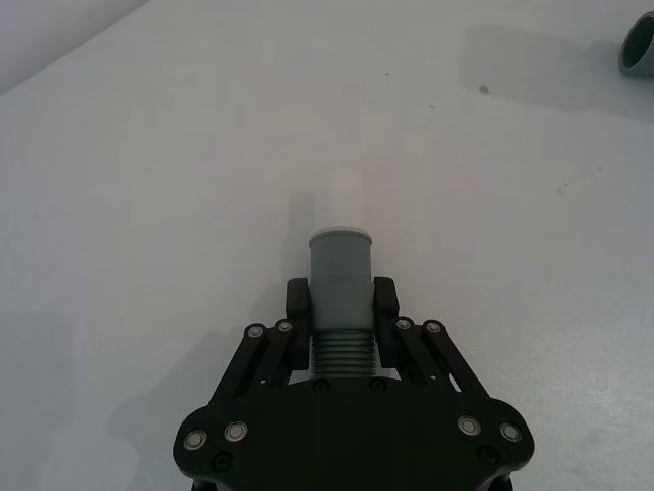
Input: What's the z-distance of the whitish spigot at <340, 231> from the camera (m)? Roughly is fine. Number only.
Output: 0.17
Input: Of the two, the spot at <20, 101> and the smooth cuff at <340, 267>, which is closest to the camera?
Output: smooth cuff at <340, 267>
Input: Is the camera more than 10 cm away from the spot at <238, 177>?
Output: yes
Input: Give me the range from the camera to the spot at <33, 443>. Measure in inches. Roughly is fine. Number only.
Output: 7
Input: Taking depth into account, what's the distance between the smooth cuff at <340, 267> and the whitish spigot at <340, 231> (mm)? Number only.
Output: 15
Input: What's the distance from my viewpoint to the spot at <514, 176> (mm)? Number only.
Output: 220
